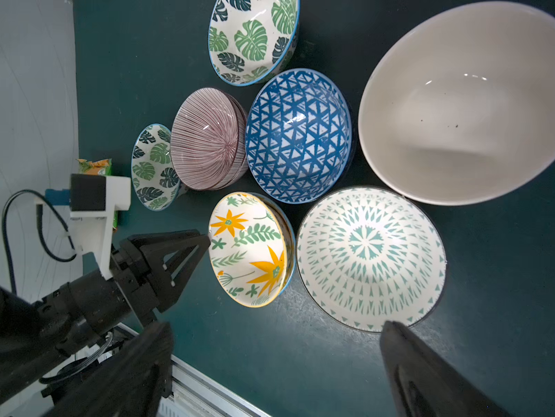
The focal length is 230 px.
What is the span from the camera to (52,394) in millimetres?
339

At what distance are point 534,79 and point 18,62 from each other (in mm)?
834

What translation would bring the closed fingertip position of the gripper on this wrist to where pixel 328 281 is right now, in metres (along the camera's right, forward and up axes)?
(0.054, 0.141, -0.018)

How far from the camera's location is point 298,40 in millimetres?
291

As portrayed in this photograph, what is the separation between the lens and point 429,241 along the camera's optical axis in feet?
0.616

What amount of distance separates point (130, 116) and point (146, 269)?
0.370 meters

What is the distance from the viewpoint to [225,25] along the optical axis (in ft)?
0.945

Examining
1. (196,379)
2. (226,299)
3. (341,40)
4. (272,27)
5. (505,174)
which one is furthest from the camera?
(196,379)

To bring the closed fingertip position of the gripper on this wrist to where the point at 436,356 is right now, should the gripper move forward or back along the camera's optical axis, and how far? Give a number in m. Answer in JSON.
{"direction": "back", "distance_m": 0.019}

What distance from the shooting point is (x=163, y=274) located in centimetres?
23.3

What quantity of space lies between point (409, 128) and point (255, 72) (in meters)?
0.200

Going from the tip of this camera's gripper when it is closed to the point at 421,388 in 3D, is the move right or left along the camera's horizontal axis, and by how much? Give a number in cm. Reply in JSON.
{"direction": "right", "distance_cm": 4.8}

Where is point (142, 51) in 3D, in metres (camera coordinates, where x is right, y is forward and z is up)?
(-0.260, 0.432, 0.280)

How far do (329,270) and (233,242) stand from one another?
13.2cm

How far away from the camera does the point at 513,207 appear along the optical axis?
0.213 m

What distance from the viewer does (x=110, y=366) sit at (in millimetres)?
68

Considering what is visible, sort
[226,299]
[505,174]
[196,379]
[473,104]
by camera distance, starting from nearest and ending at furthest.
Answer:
[505,174] → [473,104] → [226,299] → [196,379]

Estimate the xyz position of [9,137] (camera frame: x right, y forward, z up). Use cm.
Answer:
(-59.1, 48.6, 14.7)

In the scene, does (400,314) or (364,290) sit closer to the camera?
(400,314)

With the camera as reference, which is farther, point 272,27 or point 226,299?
point 226,299

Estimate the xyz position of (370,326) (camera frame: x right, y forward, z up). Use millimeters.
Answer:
(79, 204, -93)

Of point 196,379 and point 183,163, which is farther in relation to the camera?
point 196,379

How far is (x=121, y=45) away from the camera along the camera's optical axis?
46.4 cm

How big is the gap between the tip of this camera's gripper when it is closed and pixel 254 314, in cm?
26.9

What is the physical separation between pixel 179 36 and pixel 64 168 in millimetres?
457

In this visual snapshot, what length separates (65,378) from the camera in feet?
1.168

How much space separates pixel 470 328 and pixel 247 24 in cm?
40.2
